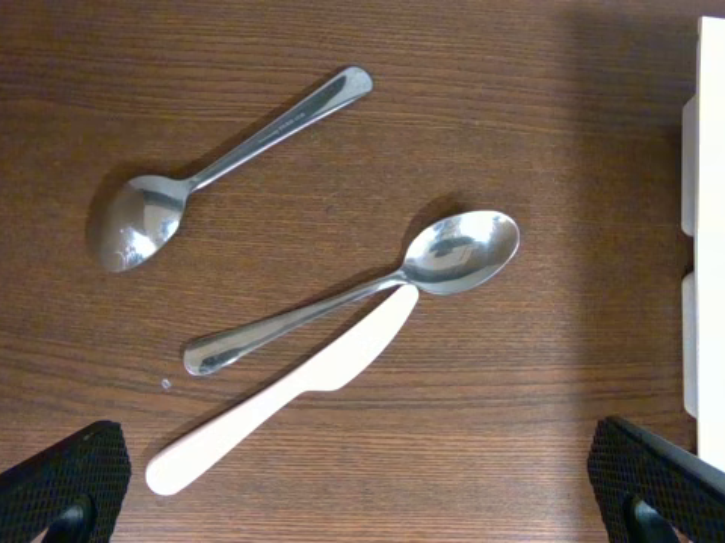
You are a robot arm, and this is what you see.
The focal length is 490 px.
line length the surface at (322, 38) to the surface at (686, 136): 20.9cm
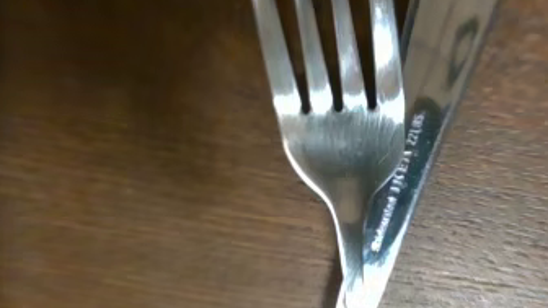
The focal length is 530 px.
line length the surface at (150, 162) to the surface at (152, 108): 1.2cm
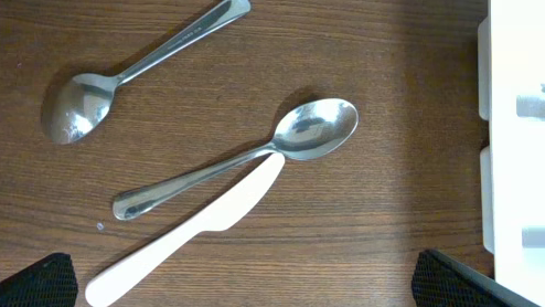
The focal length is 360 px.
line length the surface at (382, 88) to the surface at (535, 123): 12.9cm
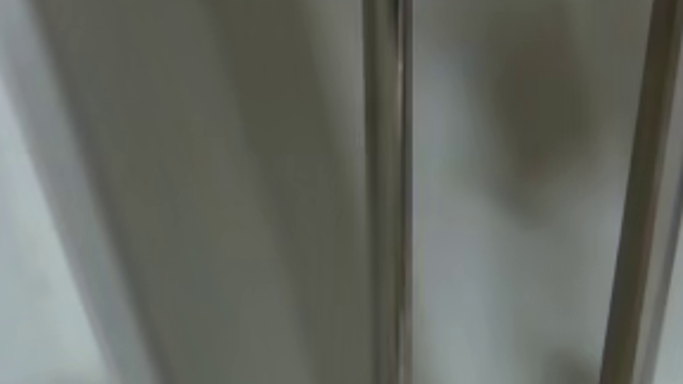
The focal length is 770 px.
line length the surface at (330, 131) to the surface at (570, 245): 4.8cm
